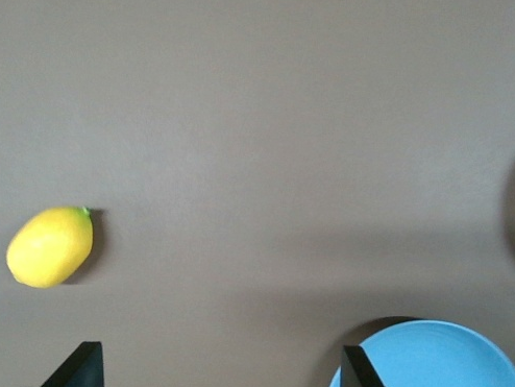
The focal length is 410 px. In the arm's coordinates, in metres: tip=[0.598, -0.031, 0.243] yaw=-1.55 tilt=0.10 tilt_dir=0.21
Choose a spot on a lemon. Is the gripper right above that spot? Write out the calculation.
Lemon: pixel (51, 244)
Going straight down, the gripper lands at: (243, 276)
Offset right in the image ≈ -0.170 m
Offset up in the image ≈ 0.040 m
Image right, in the arm's axes = (cos(yaw), sin(yaw)) = (cos(-1.55), sin(-1.55)) = (0.021, -1.000)
Image up, in the arm's axes = (-sin(yaw), cos(yaw)) = (1.000, 0.021)
Move = offset right × image right + offset up × image up = -0.170 × (0.021, -1.000) + 0.040 × (1.000, 0.021) = (0.036, 0.171) m
Goal = tip + move = (0.598, -0.031) + (0.036, 0.171) = (0.634, 0.140) m
Distance to move = √(0.036² + 0.171²) = 0.175 m
Lined up (within 0.02 m)? 0.175 ≥ 0.02, so no
